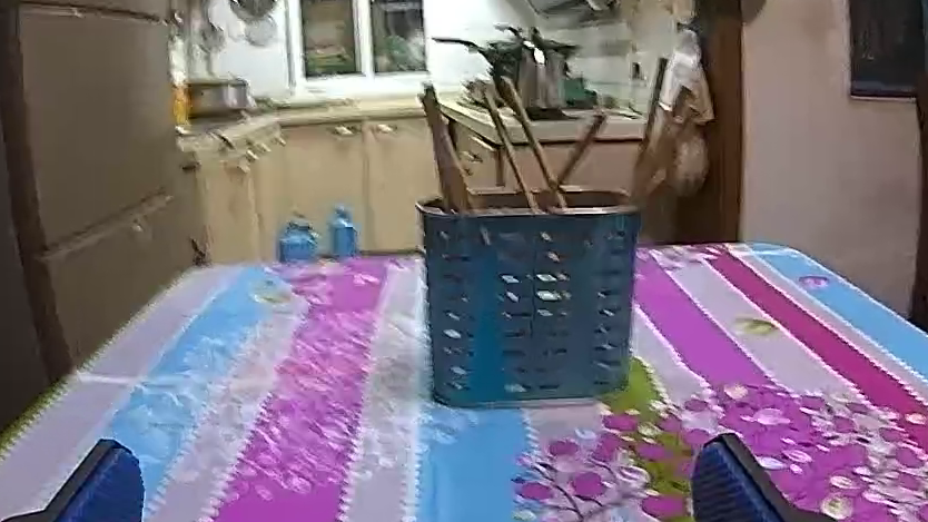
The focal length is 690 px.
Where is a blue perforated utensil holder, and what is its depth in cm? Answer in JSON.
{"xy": [529, 294], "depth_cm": 45.2}
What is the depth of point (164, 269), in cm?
125.8
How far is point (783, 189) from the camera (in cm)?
157.8
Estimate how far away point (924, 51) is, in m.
1.611
